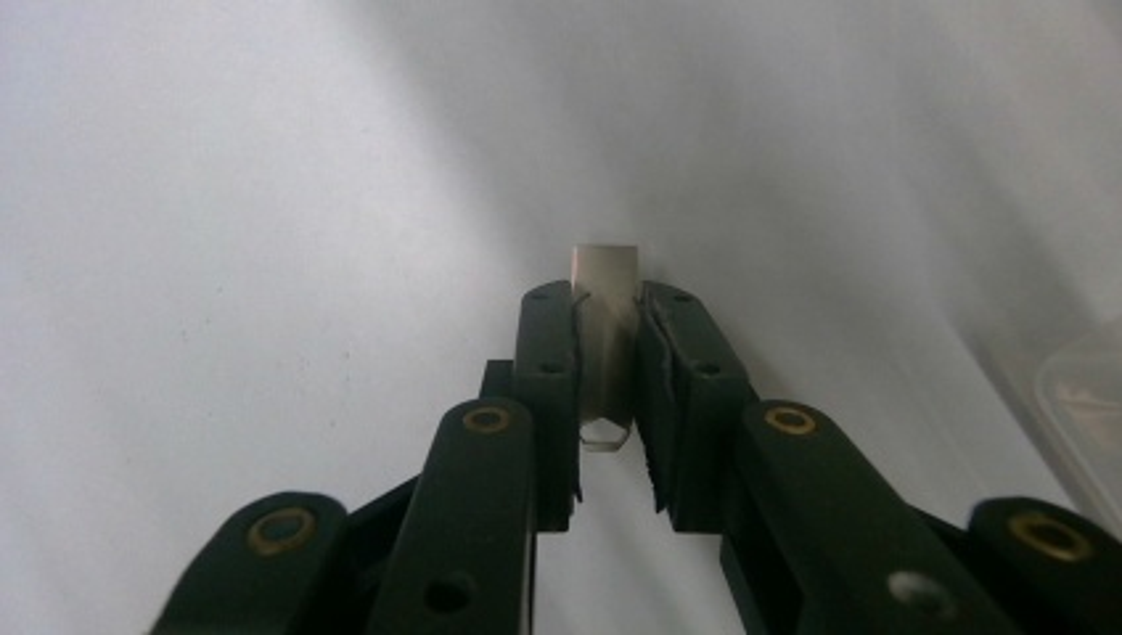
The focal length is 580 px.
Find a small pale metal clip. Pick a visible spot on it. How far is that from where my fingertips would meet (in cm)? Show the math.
Where the fingertips would meet: at (605, 350), depth: about 11.2 cm
Small pale metal clip: at (607, 318), depth: about 10.0 cm
Ahead = object depth - fingertip depth = 10.0 - 11.2 = -1.2 cm
Right of the fingertips: about -0.1 cm
Down from the fingertips: about -0.6 cm
Distance = sqrt(ahead^2 + right^2 + down^2) = sqrt((-1.2)^2 + (-0.1)^2 + (-0.6)^2) = 1.3 cm
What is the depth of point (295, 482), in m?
0.127
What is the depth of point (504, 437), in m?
0.069
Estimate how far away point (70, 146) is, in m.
0.135
